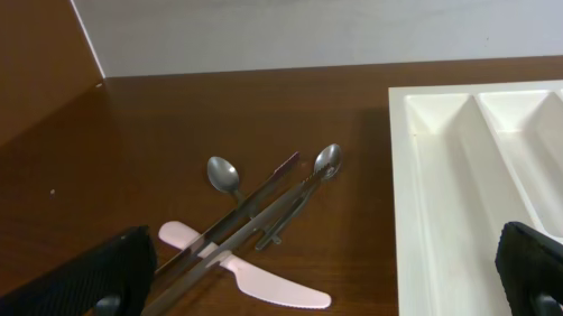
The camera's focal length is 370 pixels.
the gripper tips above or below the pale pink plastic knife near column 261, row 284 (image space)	above
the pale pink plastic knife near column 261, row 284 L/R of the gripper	left
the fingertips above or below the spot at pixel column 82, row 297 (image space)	above
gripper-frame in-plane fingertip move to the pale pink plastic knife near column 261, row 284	0.050 meters left, 0.162 meters down
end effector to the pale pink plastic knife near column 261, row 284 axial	0.119 meters
